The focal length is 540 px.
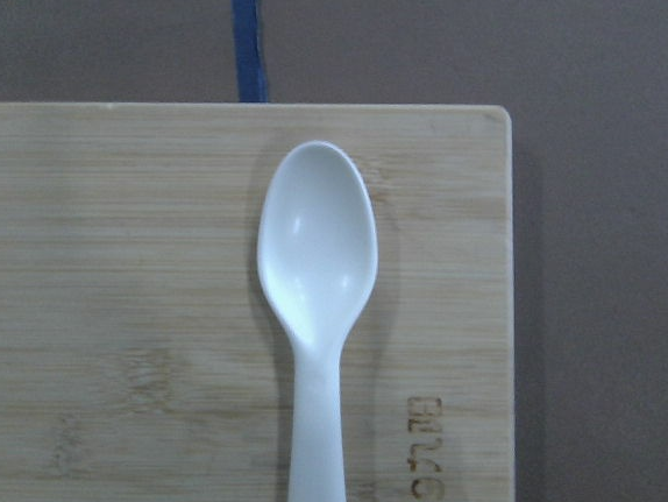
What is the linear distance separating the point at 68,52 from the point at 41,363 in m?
0.102

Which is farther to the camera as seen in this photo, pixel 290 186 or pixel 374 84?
pixel 374 84

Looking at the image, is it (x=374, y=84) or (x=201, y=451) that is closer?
(x=201, y=451)

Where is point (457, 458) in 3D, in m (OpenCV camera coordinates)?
(0.036, 0.061, 0.160)

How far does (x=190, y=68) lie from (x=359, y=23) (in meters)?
0.058

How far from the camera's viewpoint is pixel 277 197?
156 millimetres

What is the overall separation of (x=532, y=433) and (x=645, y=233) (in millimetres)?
75

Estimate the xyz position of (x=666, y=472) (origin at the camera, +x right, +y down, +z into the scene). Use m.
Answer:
(0.107, 0.071, 0.174)

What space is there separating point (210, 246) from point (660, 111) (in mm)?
154

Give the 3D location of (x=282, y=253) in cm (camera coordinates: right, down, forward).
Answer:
(-1.5, 0.1, 15.6)

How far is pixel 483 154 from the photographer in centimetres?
16.5

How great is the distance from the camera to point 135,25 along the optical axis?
7.14 inches

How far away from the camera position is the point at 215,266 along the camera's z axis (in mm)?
164

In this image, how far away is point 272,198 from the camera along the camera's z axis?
0.156m

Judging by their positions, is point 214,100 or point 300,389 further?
point 214,100

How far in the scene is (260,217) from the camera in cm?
16.5

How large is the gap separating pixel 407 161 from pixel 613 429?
0.356 ft

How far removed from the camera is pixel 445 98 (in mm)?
181

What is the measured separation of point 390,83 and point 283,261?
72 millimetres

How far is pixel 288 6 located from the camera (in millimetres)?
182

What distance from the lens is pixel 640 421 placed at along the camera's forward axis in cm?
17.5
